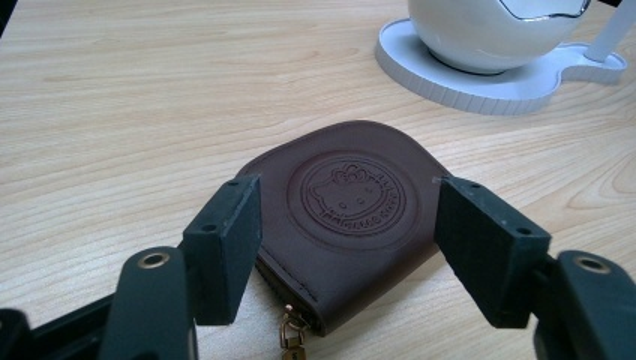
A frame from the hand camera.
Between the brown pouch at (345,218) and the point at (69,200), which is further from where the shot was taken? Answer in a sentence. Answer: The point at (69,200) is further.
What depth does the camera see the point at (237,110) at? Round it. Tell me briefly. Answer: Looks like 0.23 m.
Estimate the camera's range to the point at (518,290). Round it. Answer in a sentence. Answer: The point at (518,290) sits about 0.07 m away.
